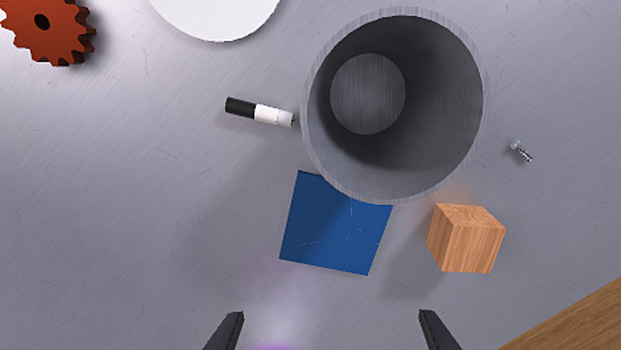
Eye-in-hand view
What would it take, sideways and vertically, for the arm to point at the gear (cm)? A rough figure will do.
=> left: 17 cm, up: 12 cm
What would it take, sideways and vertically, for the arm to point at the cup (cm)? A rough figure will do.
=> right: 4 cm, up: 7 cm
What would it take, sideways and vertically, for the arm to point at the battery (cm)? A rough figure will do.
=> left: 5 cm, up: 7 cm
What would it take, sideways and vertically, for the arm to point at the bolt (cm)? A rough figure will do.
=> right: 14 cm, up: 4 cm
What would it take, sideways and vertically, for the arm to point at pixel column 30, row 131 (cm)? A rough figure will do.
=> left: 21 cm, up: 5 cm
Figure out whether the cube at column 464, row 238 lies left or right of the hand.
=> right
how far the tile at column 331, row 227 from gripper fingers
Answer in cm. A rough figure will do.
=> approximately 13 cm
